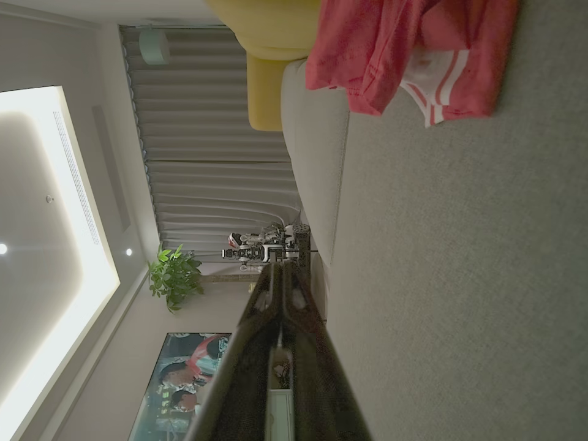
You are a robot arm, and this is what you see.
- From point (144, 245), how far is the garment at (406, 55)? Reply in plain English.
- The segment joining point (144, 245) and the garment at (406, 55) has a length of 4.97 m.
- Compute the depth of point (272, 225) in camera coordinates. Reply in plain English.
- Along the camera's viewing axis, point (272, 225) is 4.53 m out.
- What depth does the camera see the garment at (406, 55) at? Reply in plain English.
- The image puts the garment at (406, 55) at a depth of 0.19 m.
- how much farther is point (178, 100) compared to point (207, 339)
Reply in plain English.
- Taking point (207, 339) as the reference, point (178, 100) is farther away by 0.52 m.
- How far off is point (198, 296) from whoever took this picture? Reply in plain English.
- The distance from the camera to point (198, 296) comes out to 3.91 m.
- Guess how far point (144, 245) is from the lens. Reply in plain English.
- Point (144, 245) sits 4.53 m from the camera.
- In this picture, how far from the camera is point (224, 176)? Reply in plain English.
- The z-distance from the camera to point (224, 176) is 4.15 m.
